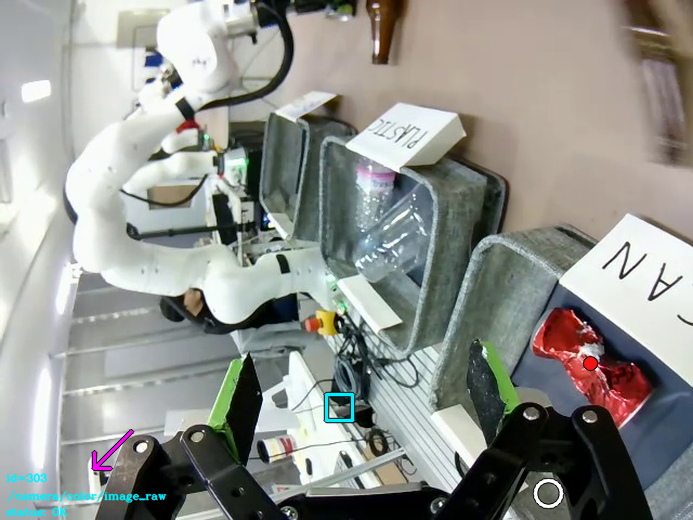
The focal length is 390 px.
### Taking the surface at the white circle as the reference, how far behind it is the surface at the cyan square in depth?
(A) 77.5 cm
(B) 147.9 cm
(A)

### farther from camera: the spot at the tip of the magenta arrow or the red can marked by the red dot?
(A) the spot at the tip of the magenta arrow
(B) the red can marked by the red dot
(A)

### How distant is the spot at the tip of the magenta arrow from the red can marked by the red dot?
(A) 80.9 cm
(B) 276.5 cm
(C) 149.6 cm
(A)

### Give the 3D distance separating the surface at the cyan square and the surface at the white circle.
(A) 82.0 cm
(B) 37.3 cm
(A)

